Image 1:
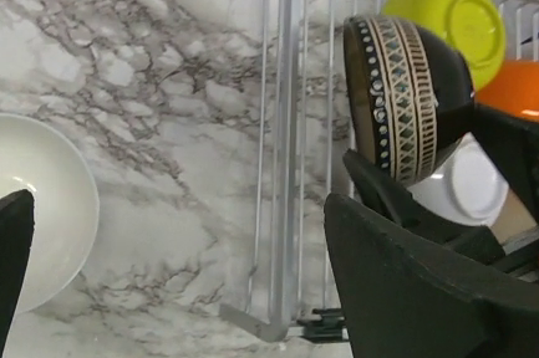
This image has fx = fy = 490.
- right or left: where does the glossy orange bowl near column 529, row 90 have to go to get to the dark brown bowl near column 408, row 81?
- left
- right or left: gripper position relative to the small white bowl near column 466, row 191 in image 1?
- left
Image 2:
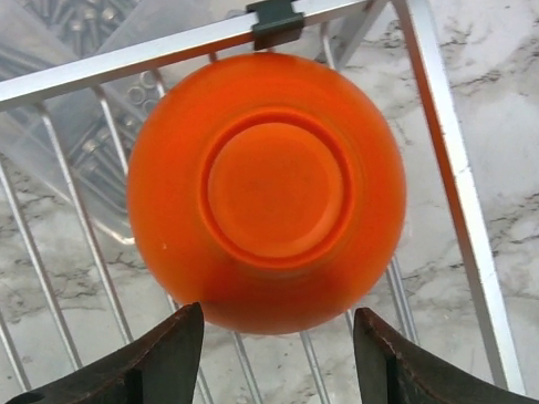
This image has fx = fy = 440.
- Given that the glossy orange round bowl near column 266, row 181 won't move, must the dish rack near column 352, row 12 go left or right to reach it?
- left
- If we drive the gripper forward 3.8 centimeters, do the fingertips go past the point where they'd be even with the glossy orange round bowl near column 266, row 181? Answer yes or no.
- yes
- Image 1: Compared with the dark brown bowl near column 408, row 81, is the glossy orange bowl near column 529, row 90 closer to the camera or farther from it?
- farther
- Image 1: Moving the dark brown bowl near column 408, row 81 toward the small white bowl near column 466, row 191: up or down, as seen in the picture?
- down
